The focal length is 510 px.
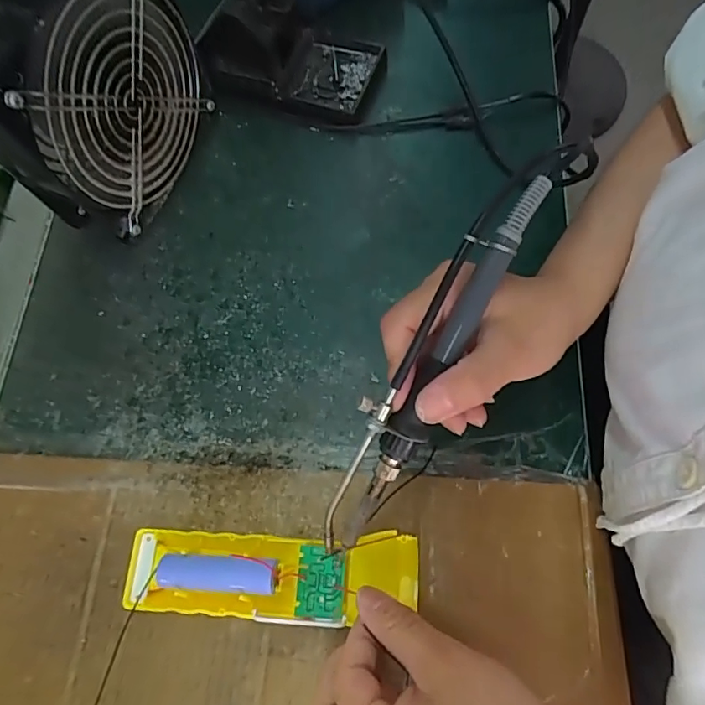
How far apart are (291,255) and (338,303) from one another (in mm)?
50

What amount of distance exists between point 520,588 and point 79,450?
281 millimetres

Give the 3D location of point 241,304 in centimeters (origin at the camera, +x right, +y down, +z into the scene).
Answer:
(-7.7, -3.4, 35.8)

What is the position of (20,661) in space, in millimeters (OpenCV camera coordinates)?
(-183, 171, 290)

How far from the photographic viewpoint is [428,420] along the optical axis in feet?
0.766

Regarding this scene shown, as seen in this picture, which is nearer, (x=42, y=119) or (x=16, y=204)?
(x=42, y=119)

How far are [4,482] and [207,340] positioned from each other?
5.77 inches

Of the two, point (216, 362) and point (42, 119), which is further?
point (216, 362)

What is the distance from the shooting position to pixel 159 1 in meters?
0.292

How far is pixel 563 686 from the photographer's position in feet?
0.845

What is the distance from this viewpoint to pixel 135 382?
34.4 centimetres

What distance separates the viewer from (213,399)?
13.37 inches

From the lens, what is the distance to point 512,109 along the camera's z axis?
0.380 m

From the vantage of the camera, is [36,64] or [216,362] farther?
[216,362]

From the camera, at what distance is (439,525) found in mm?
300

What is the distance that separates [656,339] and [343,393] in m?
0.186

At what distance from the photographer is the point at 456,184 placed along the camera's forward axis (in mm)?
376

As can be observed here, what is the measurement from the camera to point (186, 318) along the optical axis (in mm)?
356

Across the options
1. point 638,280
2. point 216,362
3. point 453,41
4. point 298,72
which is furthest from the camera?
point 453,41

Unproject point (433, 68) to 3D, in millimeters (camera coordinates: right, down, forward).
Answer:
(61, -213, 375)

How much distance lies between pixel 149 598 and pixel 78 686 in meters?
0.063

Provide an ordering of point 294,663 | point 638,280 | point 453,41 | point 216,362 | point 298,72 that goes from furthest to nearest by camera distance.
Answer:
point 453,41
point 298,72
point 216,362
point 294,663
point 638,280

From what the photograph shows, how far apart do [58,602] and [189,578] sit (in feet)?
0.286
